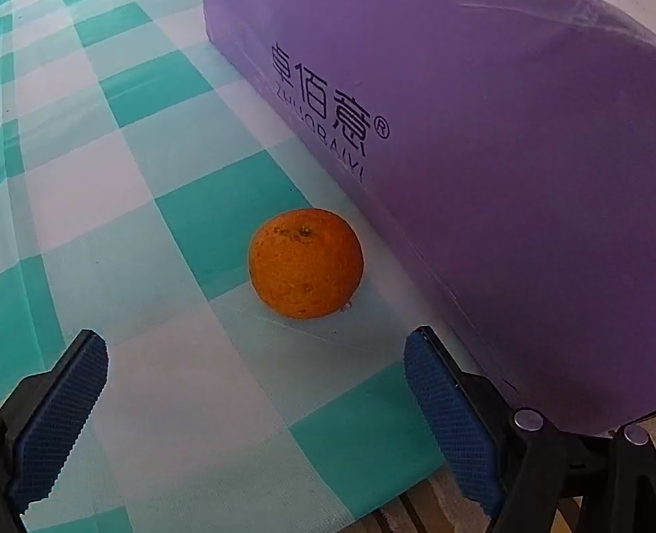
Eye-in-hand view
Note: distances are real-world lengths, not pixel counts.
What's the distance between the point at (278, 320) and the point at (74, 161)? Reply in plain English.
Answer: Around 13.2 cm.
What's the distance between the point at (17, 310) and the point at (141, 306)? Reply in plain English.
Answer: Around 5.6 cm.
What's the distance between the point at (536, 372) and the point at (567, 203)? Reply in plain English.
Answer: Around 5.5 cm.
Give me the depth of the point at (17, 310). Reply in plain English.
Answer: Depth: 13.4 cm.
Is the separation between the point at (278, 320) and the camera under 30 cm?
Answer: yes
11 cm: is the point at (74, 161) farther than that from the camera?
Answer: yes
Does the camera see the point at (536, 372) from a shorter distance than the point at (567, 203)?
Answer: no
